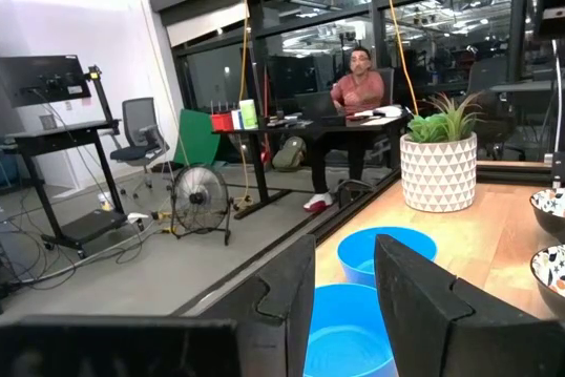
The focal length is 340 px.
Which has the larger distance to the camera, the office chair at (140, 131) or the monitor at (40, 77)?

the office chair

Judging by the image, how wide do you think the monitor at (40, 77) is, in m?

0.364 m

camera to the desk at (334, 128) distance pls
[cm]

202.9 cm

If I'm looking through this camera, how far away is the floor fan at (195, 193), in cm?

256.9 cm

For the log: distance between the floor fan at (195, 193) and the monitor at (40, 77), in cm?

149.5 cm

